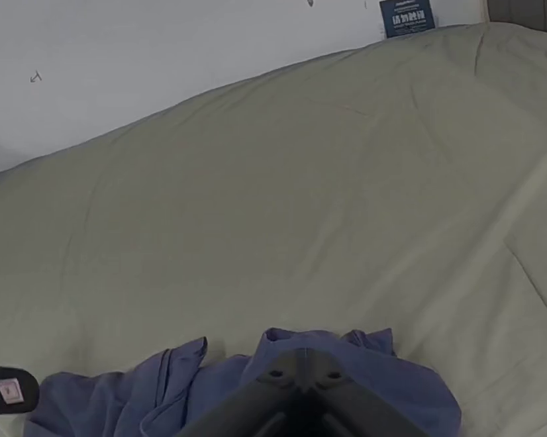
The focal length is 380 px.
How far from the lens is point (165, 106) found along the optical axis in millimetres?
1205

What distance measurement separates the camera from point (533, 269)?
313mm

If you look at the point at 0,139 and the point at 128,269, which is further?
the point at 0,139

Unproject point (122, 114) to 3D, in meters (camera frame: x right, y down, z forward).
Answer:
(-0.527, -0.348, 1.212)

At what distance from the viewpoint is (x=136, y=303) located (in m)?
0.458

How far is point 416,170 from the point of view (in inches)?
19.28

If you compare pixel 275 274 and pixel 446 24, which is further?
pixel 446 24

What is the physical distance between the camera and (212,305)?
0.420 m

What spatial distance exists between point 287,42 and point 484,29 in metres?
0.608

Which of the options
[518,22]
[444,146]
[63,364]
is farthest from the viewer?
[518,22]

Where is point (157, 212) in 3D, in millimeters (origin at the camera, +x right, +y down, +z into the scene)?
(-192, -8, 610)

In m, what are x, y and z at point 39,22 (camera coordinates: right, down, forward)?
(-0.804, -0.629, 0.998)

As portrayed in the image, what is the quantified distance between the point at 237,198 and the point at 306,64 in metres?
0.640

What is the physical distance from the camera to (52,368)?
0.406 meters

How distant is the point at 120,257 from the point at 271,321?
0.286m

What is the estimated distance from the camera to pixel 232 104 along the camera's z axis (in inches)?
36.43

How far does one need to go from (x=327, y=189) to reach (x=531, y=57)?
0.572m

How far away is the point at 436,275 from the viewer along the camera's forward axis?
1.164ft

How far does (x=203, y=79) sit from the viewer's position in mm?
1162

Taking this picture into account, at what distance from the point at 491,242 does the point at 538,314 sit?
3.95 inches

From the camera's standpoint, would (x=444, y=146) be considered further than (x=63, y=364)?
Yes

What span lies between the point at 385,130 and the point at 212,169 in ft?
1.018

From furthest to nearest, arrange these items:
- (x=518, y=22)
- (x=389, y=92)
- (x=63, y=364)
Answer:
(x=518, y=22), (x=389, y=92), (x=63, y=364)
